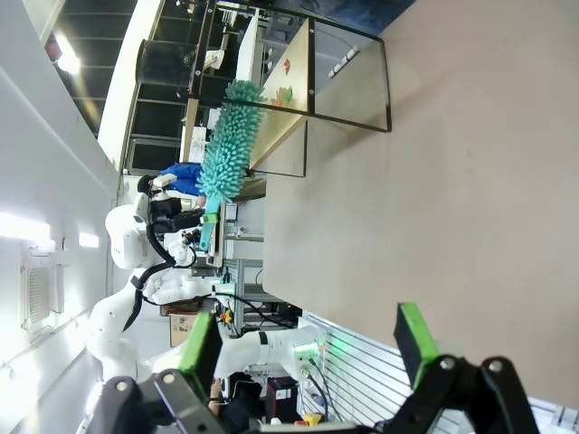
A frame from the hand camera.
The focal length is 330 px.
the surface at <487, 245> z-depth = 13 in
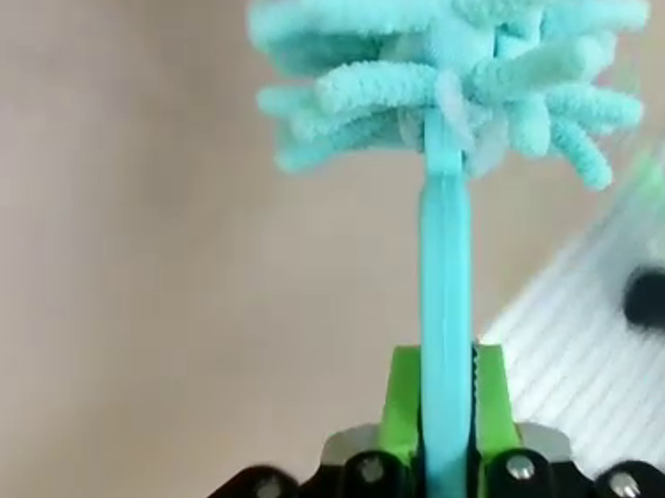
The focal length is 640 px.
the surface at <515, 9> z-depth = 3 in
